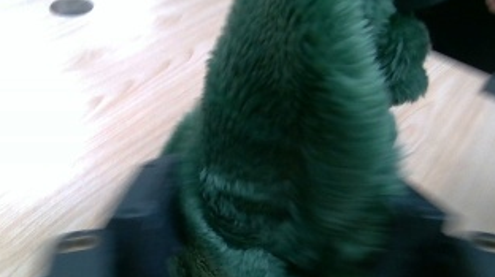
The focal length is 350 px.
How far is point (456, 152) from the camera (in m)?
0.304
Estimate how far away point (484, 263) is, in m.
0.064
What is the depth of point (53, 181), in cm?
24.5
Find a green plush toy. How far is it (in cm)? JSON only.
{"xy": [281, 141], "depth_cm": 8.4}
